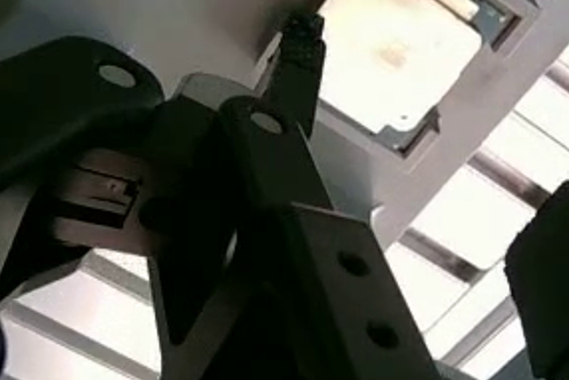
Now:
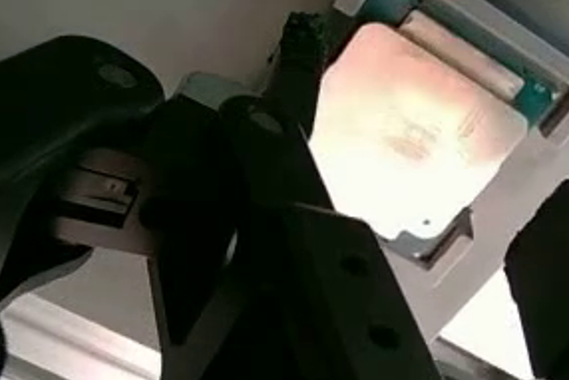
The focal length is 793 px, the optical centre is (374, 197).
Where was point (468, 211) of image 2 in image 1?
[436, 113]
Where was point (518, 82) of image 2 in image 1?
[474, 7]
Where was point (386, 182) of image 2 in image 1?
[374, 84]
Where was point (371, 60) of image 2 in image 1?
out of view
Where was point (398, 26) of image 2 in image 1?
out of view
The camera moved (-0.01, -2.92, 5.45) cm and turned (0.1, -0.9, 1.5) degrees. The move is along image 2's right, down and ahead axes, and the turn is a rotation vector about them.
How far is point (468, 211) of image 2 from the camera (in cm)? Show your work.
Match in image 1: (436, 113)
Lens distortion: small
Corrected for the turn = (436, 113) rotated by (-0.1, 0.9, -1.5) degrees = (446, 113)
Shift in y = 113 - 211 = -98 px
Pixels from centre = 113 - 197 = -84 px
Depth = (focal length * move down - pixels from centre * move ahead) / shift = (793 * (-2.92) - (-84) * 5.45) / (-98) = (-2315.56 - (-457.8)) / (-98) = -1857.76 / (-98) = 19.0 cm
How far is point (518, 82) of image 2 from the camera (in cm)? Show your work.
Match in image 1: (474, 7)
Lens distortion: small
Corrected for the turn = (474, 7) rotated by (-0.1, 0.9, -1.5) degrees = (482, 5)
Shift in y = 5 - 82 = -77 px
Pixels from centre = 5 - 197 = -192 px
Depth = (focal length * move down - pixels from centre * move ahead) / shift = (793 * (-2.92) - (-192) * 5.45) / (-77) = (-2315.56 - (-1046.4)) / (-77) = -1269.16 / (-77) = 16.5 cm
